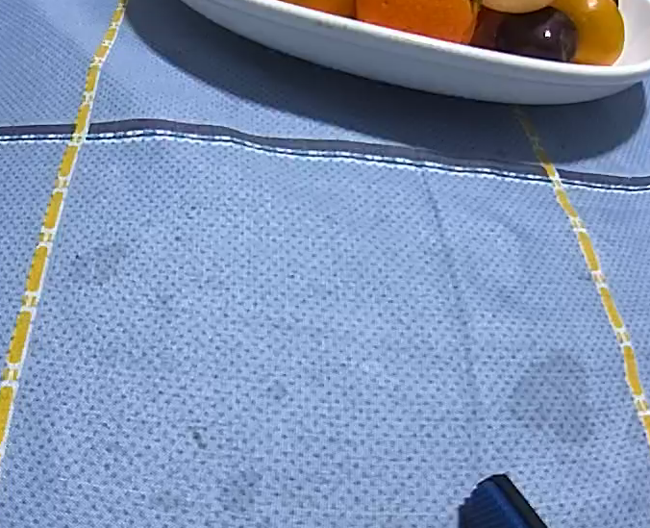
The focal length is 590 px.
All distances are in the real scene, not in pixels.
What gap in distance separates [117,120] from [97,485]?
0.12m

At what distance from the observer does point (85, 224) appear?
0.15 metres

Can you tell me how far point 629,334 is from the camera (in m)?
0.15

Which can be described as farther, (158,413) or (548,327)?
(548,327)

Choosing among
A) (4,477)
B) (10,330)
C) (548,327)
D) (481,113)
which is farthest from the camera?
(481,113)

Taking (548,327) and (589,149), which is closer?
(548,327)

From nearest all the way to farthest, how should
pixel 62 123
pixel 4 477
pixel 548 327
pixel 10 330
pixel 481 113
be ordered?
pixel 4 477
pixel 10 330
pixel 548 327
pixel 62 123
pixel 481 113

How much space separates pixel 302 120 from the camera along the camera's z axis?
189 mm

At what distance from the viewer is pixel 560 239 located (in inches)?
6.74

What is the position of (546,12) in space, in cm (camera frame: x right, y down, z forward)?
(8.6, -9.5, 19.8)

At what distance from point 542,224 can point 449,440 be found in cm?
8.1

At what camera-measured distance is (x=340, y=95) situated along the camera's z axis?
20.2 cm

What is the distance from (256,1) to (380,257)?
0.09m

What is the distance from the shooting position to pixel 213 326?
0.14 m

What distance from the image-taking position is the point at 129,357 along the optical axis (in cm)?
12.7

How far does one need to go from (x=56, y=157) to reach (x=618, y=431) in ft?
0.58

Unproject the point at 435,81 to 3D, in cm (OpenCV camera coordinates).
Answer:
(3.6, -5.8, 18.1)

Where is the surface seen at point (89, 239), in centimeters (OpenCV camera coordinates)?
(-6.2, -0.7, 14.7)

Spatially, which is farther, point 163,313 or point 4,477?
point 163,313

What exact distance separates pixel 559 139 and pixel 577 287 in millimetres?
73

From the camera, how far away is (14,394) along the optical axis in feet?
0.38

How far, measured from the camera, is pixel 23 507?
0.330 ft

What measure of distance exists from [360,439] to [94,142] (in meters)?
0.12
